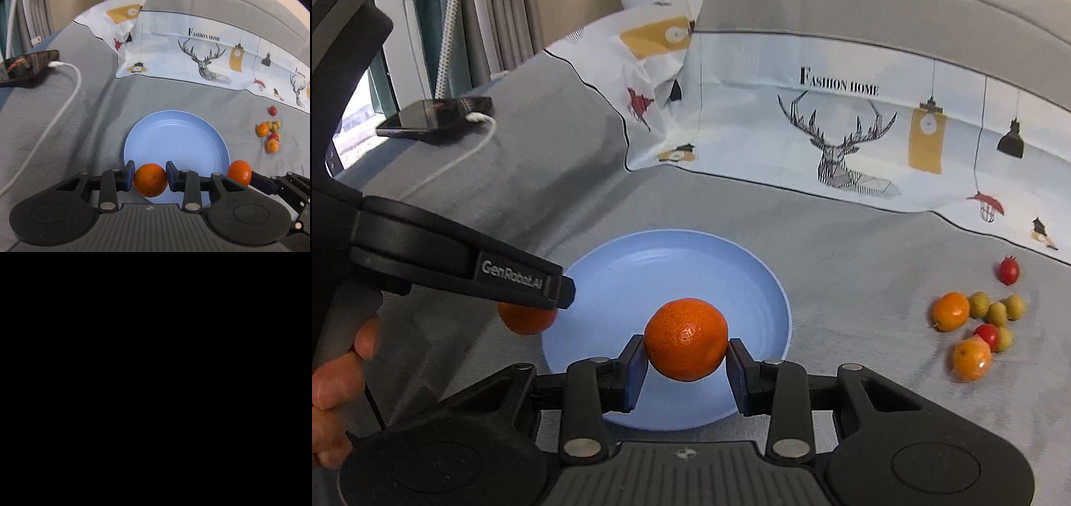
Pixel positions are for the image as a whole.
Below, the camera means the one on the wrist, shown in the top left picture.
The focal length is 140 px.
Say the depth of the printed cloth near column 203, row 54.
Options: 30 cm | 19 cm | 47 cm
47 cm
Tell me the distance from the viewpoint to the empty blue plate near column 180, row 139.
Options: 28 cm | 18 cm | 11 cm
28 cm
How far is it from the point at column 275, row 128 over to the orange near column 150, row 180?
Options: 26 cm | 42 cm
42 cm
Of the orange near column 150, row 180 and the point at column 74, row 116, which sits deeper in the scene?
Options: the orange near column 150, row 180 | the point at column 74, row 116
the point at column 74, row 116
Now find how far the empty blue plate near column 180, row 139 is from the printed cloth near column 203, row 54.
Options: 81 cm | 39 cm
39 cm
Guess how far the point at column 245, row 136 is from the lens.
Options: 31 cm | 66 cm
31 cm
